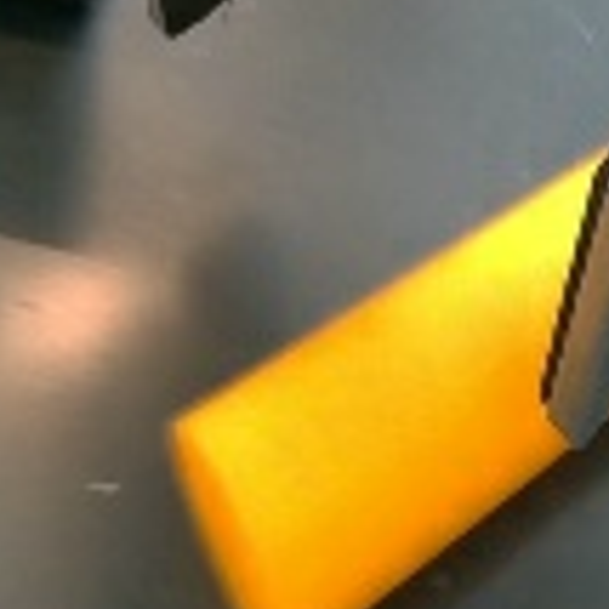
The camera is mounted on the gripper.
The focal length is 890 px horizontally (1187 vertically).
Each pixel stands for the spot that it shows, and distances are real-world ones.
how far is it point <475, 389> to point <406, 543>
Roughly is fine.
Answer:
2 cm.
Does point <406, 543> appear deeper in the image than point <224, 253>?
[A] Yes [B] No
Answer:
B
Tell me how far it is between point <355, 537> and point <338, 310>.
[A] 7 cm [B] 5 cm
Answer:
B
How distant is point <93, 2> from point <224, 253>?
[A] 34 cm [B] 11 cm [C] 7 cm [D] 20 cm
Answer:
C
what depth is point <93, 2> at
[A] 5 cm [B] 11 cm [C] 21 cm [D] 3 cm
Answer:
C
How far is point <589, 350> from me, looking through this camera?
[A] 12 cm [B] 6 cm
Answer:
A
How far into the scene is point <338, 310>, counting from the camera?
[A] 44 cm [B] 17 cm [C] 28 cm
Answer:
B
